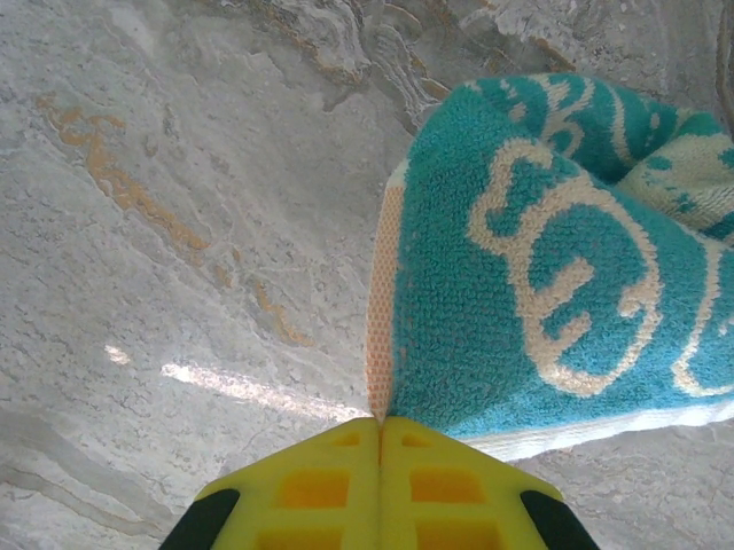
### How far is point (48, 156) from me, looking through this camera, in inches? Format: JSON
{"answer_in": 5.9}

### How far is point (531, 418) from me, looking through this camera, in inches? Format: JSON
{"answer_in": 4.3}

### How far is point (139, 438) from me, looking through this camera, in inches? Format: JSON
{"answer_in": 6.8}

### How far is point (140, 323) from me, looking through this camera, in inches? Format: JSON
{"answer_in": 6.5}

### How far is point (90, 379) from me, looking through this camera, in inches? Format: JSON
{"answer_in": 6.5}

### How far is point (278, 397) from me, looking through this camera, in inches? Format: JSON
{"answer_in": 7.0}

